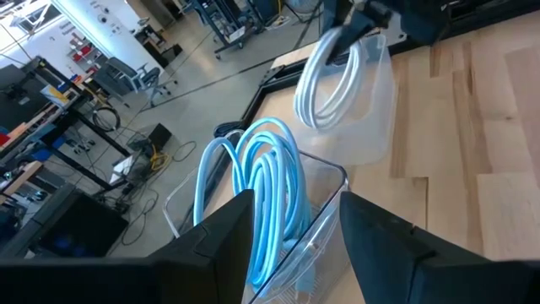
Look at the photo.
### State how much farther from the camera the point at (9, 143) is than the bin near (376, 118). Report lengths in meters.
1.97

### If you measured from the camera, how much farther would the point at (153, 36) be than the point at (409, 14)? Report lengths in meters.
4.83

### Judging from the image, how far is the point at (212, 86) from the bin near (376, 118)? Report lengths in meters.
3.57

